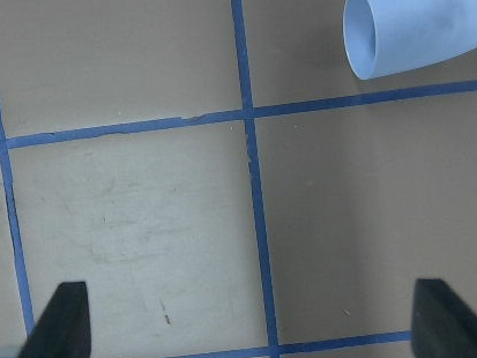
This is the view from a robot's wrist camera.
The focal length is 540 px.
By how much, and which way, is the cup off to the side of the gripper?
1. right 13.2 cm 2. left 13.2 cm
1

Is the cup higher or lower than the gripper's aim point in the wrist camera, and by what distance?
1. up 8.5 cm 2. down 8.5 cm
1

